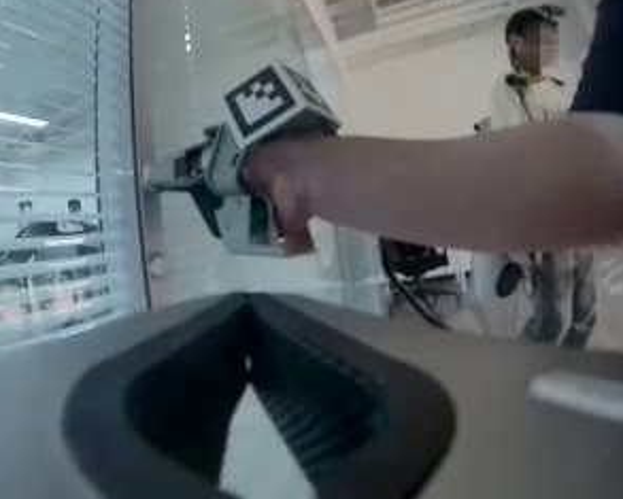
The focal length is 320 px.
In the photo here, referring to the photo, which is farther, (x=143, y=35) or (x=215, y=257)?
(x=215, y=257)

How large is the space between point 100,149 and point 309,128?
216mm

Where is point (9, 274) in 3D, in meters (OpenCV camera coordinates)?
(-0.234, 0.041, 0.197)

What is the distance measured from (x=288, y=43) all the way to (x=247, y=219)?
104.9 centimetres

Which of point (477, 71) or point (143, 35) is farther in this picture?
point (477, 71)

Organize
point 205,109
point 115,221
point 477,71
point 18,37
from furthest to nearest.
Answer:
point 477,71
point 205,109
point 115,221
point 18,37

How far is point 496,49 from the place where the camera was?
2724mm

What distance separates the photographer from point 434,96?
2.950m

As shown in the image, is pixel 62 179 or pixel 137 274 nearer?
pixel 62 179

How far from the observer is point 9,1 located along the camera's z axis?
14.4 cm

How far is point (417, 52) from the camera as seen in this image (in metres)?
2.904

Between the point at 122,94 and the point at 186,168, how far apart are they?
13.8 centimetres

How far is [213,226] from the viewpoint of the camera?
0.322 m

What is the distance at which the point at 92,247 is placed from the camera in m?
0.270

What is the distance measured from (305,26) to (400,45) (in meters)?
1.978

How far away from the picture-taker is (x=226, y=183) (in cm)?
24.8

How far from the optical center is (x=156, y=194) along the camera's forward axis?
0.337 metres

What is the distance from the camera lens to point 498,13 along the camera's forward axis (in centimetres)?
239.4

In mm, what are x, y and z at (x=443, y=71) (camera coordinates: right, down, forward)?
(1413, -1663, 2890)

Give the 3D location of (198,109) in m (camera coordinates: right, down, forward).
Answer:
(-0.170, -0.211, 0.438)

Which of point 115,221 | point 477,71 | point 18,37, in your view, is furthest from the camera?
point 477,71

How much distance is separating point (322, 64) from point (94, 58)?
165.8 centimetres

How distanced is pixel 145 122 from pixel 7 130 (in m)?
0.167
